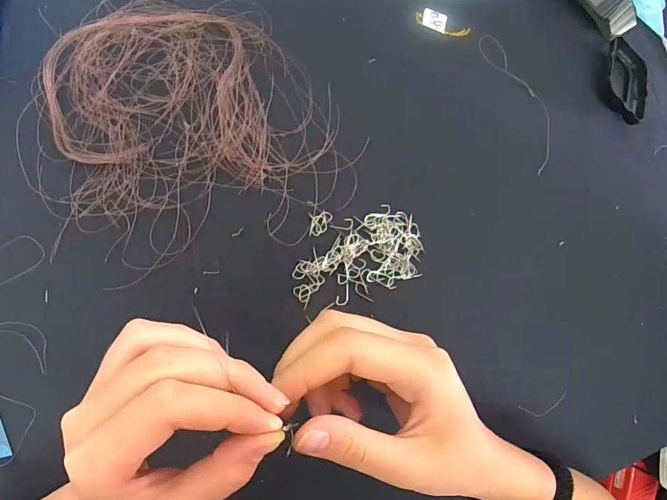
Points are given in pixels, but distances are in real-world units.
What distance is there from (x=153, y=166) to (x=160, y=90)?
0.196 feet

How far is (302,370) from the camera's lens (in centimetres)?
16.2

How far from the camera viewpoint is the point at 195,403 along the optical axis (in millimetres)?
125

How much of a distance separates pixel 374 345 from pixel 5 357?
24.4 cm

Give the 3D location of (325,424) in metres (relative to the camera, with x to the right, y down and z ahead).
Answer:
(-0.001, 0.065, 0.154)

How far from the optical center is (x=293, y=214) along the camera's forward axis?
10.86 inches

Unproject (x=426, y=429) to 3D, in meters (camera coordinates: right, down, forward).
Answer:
(0.042, 0.071, 0.167)

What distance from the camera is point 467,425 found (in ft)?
0.57

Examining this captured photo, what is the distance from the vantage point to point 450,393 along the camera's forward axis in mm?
166

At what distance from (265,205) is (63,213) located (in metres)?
0.14

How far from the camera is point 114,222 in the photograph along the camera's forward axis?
9.85 inches

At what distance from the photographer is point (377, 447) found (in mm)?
158

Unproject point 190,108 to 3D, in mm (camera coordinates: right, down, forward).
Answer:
(-92, -100, 274)

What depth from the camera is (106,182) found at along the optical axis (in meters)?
0.26

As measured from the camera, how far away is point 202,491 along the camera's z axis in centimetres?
13.8
